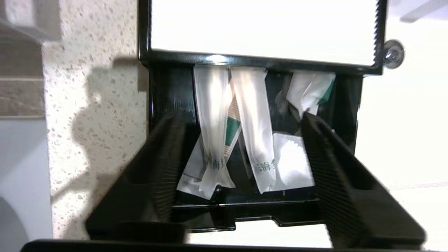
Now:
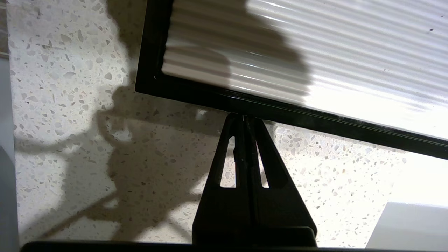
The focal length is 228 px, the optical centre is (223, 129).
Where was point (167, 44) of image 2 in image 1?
[151, 33]
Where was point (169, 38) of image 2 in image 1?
[152, 30]
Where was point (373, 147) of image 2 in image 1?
[307, 98]
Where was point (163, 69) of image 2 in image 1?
[151, 46]
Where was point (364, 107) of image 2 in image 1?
[268, 50]
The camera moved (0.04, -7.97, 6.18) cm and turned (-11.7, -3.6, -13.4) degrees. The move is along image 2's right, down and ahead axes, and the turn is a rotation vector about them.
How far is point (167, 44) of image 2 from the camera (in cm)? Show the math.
Same point in image 1: (151, 33)
Lens distortion: small
Without the rotation = (151, 33) rotated by (11.7, 3.6, 13.4) degrees = (191, -40)
Parallax in y = -40 - 44 = -84 px
Pixels from centre = -40 - 129 = -169 px
Depth = (focal length * move down - pixels from centre * move ahead) / parallax = (228 * (-7.97) - (-169) * 6.18) / (-84) = (-1817.16 - (-1044.42)) / (-84) = -772.74 / (-84) = 9.2 cm
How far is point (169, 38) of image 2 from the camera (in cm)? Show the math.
Same point in image 1: (152, 30)
Lens distortion: small
Without the rotation = (152, 30) rotated by (11.7, 3.6, 13.4) degrees = (193, -44)
Parallax in y = -44 - 38 = -82 px
Pixels from centre = -44 - 129 = -173 px
Depth = (focal length * move down - pixels from centre * move ahead) / parallax = (228 * (-7.97) - (-173) * 6.18) / (-82) = (-1817.16 - (-1069.14)) / (-82) = -748.02 / (-82) = 9.1 cm
